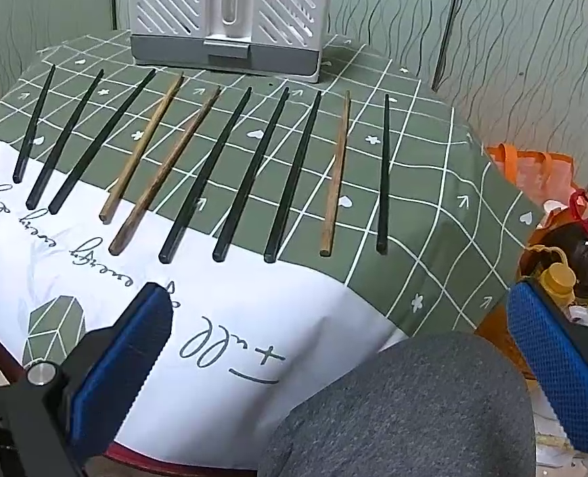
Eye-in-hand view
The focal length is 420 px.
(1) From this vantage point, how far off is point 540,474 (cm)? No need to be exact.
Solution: I'd say 54 centimeters.
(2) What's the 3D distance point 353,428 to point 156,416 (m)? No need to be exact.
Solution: That's roughly 0.11 meters.
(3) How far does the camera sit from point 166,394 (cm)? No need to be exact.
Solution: Somewhere near 22 centimeters.
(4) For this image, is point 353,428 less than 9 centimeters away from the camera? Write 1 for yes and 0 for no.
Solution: 0
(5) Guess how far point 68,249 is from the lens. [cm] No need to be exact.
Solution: About 26 centimeters.
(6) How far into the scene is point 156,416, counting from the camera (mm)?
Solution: Looks like 212 millimeters.
